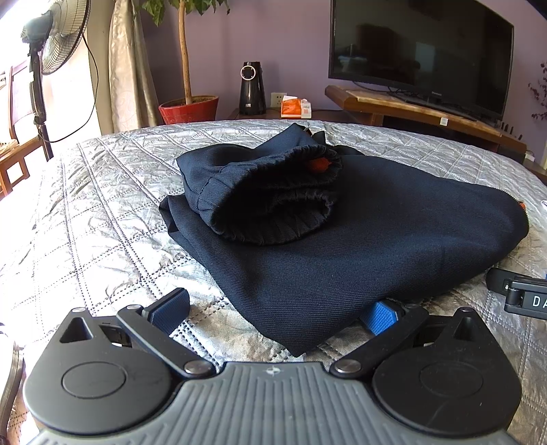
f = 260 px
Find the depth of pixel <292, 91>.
About 119.1 centimeters.
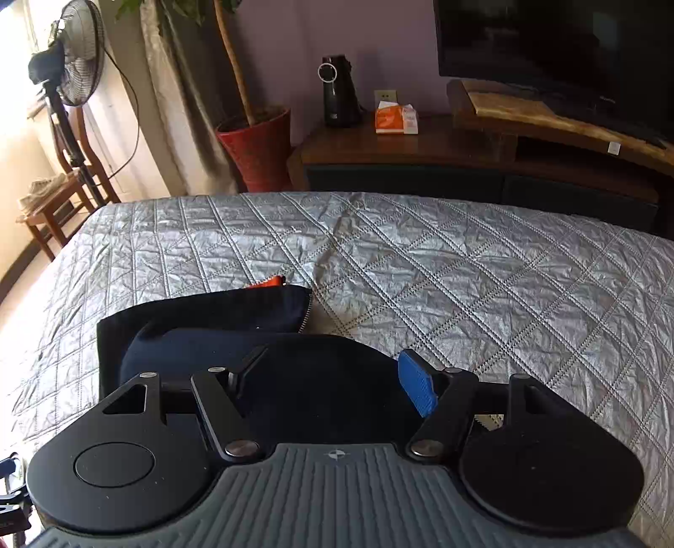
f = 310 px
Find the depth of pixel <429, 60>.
About 88.6 centimeters.
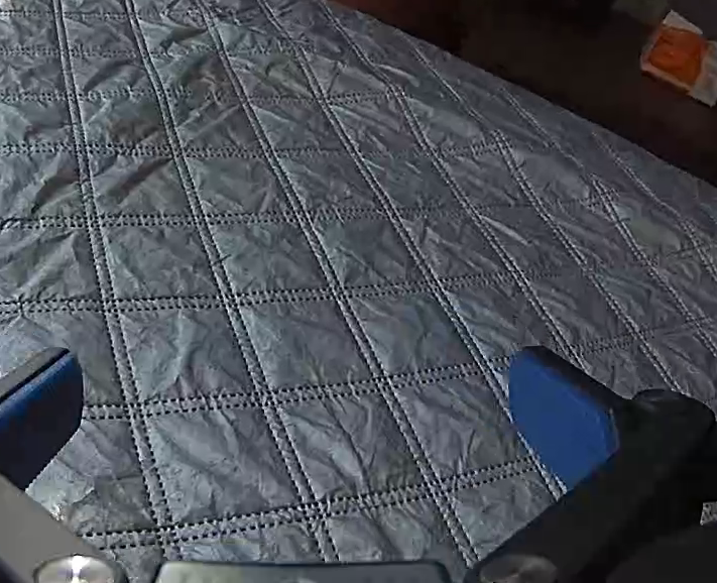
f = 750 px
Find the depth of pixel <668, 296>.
About 41.0 centimeters.
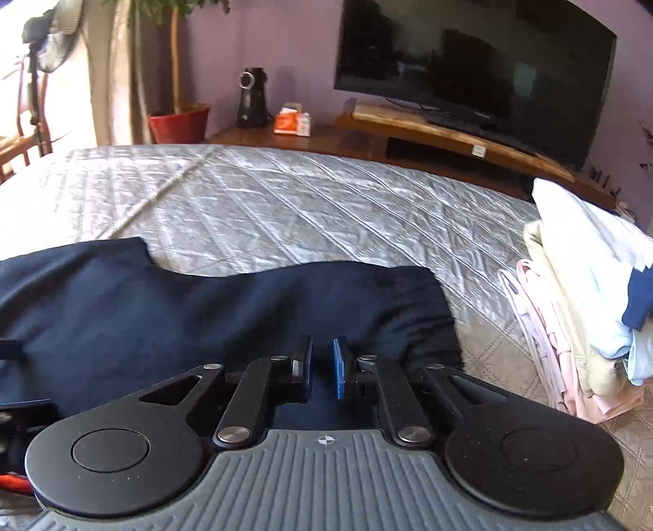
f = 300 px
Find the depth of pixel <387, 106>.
About 100.8 centimeters.
